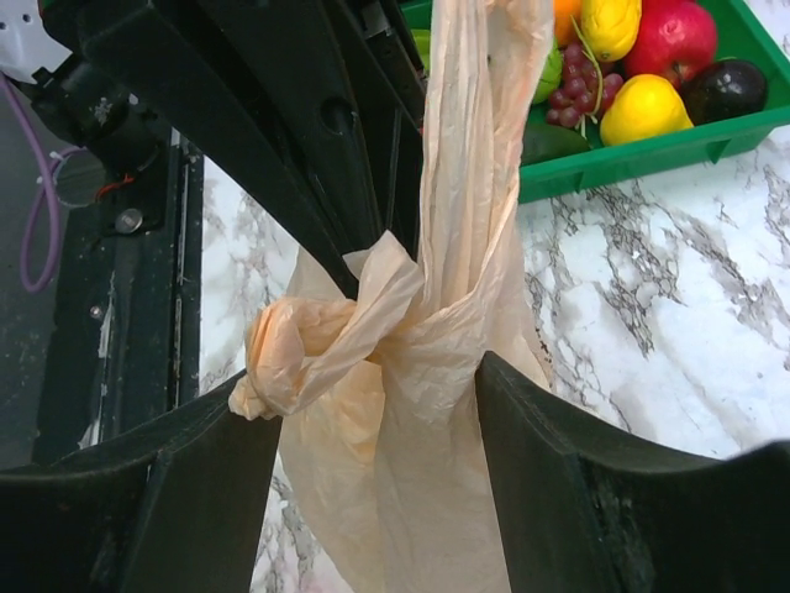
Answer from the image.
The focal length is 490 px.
left or right for the bag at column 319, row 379
Left
How far must I translate sideways so my jaws align with the tray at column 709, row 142, in inches? Roughly is fine. Write numbers in words.
Eleven inches to the right
State the distance between the gripper fingertips and the green fruit at column 547, row 142. Report lengths in inches. Roughly is fine. Write numbers in words.
Thirteen inches
Does the TCP fall short of the red fruit at column 675, row 43 after 20 inches along its heading? (Y/N)
N
How far must I push the gripper forward so the fingertips line up with the tray, in inches? Roughly is fine. Write numbers in words.
Eleven inches
What lateral offset separates the red fruit at column 675, row 43 from the gripper's fingertips, in inches? Roughly is fine. Write numbers in words.
Ten inches to the right
